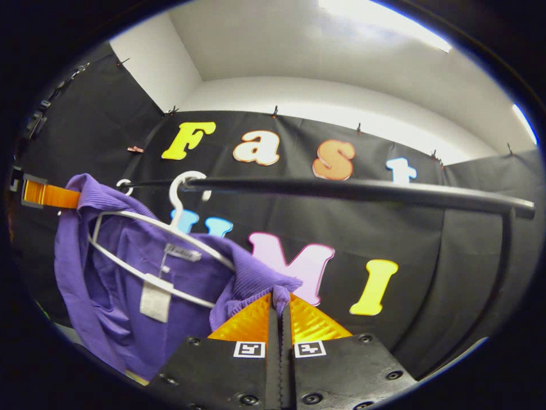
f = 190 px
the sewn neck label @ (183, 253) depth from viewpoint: 8.3 in
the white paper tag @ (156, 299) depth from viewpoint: 7.1 in
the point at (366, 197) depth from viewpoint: 4.8 in
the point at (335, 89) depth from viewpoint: 54.6 in
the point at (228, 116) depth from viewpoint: 39.2 in
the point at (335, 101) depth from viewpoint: 51.2 in
